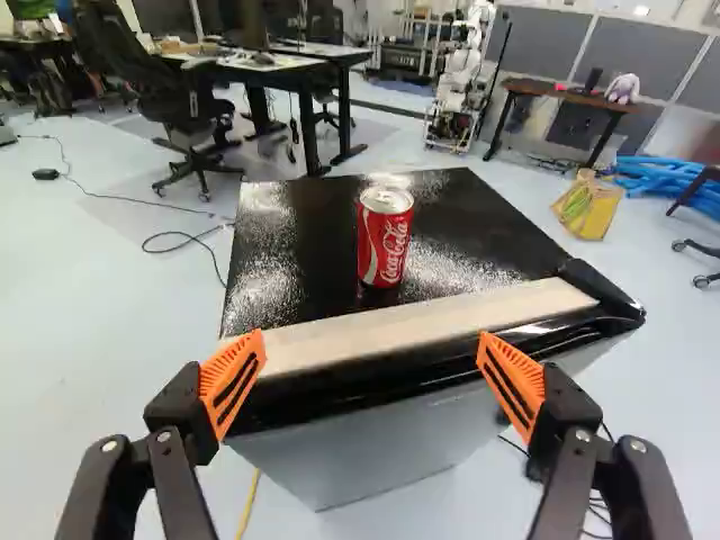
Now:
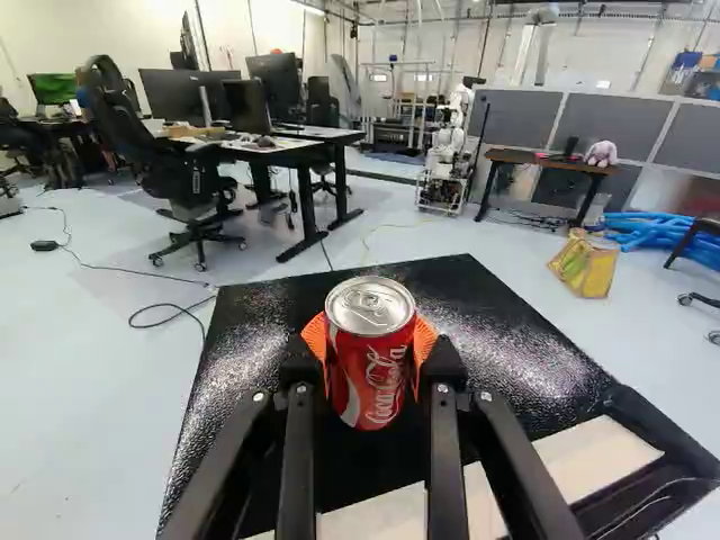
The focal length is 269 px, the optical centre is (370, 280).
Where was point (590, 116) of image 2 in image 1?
[618, 45]
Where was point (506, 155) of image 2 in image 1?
[524, 86]
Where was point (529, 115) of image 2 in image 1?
[554, 39]
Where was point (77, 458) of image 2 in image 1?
[113, 358]
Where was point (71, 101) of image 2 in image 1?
[50, 16]
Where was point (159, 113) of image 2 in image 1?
[147, 26]
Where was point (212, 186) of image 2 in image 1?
[209, 110]
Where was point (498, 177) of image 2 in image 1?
[513, 111]
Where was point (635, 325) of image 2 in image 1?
[624, 266]
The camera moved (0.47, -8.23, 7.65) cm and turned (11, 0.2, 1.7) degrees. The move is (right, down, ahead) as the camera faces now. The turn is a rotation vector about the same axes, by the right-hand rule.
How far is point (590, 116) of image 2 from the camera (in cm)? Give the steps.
Same point in image 1: (618, 45)
Lens distortion: too large to triangulate
Depth by eye ≈ 253.1 cm
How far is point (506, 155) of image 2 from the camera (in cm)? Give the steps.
Same point in image 1: (524, 86)
Lens distortion: small
Corrected for the turn = (524, 86) rotated by (-11, -0.2, -1.7) degrees = (502, 152)
Disparity in x = 502 - 506 = -4 px, too small to triangulate
Depth by eye ≈ 257.6 cm
